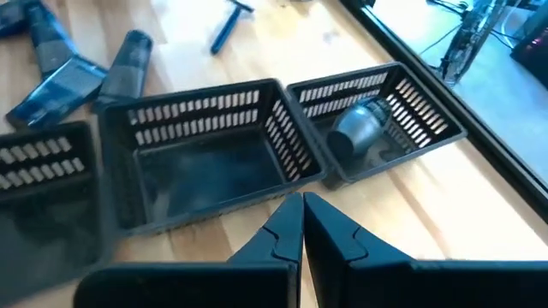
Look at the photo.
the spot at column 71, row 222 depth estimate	21 centimetres
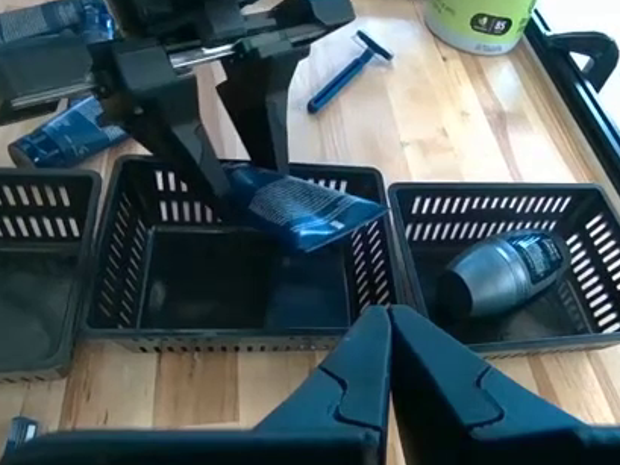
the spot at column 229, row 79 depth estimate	27 centimetres
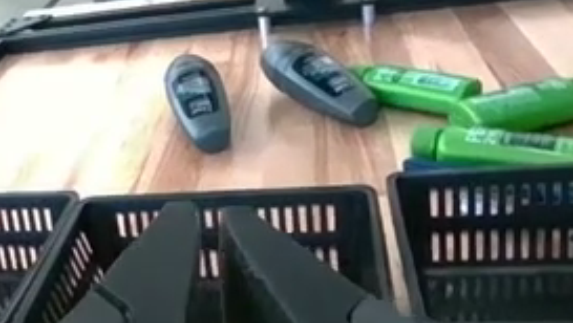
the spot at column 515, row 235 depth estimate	37 centimetres
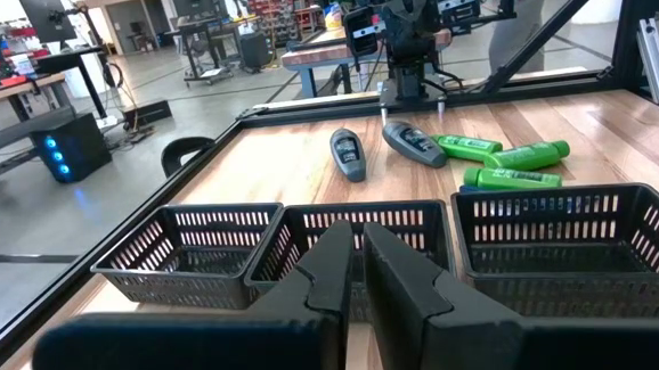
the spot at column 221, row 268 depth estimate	40 centimetres
